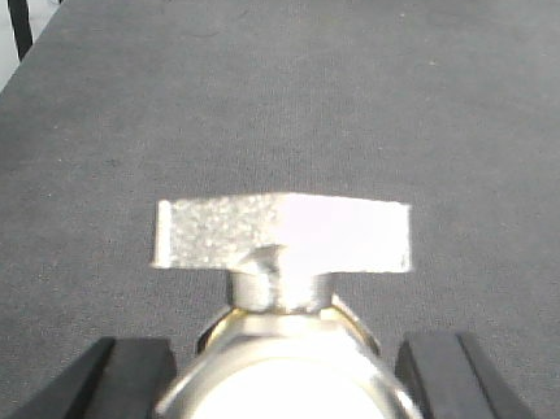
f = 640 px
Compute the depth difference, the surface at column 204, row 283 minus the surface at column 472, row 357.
It's 32.5 cm farther away.
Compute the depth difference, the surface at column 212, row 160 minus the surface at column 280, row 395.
It's 44.8 cm farther away.
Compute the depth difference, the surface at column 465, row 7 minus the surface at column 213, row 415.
It's 71.4 cm farther away.
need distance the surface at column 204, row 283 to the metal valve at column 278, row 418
About 34.5 cm apart.
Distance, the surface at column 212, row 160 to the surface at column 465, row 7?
approx 44.7 cm
